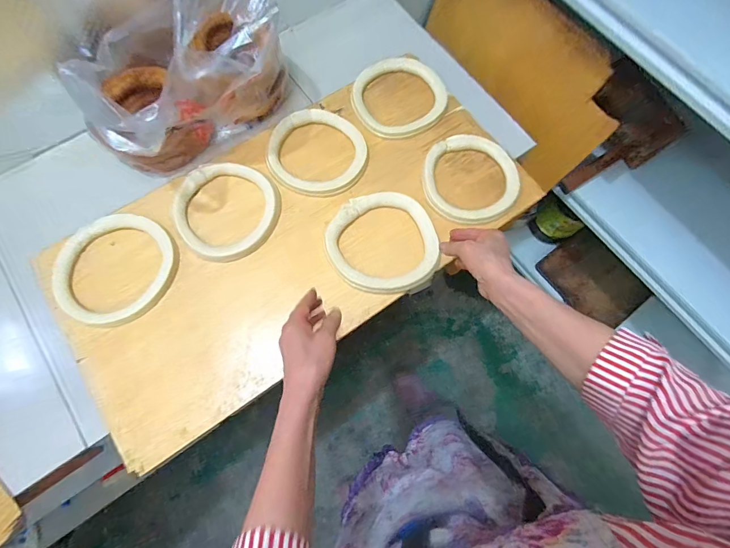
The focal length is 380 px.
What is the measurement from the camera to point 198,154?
0.71 m

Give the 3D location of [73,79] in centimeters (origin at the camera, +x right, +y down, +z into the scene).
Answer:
(-41.1, -27.5, 53.4)

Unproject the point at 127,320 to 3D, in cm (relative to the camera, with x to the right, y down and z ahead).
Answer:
(-37.5, 7.4, 59.7)

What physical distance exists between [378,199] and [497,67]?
636 millimetres

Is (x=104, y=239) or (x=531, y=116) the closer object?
(x=104, y=239)

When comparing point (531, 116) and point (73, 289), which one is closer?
point (73, 289)

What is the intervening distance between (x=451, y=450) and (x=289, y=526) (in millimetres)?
320

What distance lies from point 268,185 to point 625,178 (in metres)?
0.94

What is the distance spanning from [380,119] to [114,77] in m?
0.47

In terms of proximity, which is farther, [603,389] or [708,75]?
[708,75]

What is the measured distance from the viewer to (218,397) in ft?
1.91

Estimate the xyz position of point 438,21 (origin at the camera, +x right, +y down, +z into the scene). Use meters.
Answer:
(0.199, -0.678, 1.017)

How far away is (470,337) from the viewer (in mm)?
1365

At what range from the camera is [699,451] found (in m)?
0.29

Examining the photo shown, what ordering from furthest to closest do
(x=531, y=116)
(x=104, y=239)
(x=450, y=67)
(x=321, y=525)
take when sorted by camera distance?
(x=321, y=525) → (x=531, y=116) → (x=450, y=67) → (x=104, y=239)

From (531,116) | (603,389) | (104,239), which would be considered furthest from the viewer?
(531,116)

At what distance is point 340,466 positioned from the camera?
1.24 metres

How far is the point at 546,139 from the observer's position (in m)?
1.04

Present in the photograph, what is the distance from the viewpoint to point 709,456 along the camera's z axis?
284 mm

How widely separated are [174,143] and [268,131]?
0.17 metres

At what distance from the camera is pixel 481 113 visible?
782mm

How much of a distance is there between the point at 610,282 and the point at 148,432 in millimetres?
1416

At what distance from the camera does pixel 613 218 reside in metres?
1.13
